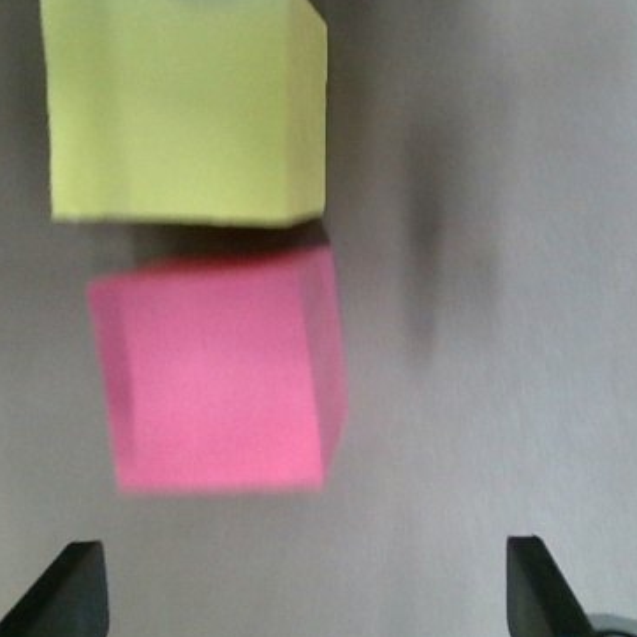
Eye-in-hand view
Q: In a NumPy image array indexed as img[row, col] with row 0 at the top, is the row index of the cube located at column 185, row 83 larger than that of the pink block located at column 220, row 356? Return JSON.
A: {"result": "no"}
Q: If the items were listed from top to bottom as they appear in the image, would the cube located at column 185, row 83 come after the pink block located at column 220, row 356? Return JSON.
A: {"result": "no"}
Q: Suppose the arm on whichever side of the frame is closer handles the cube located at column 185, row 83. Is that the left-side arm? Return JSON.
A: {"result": "yes"}
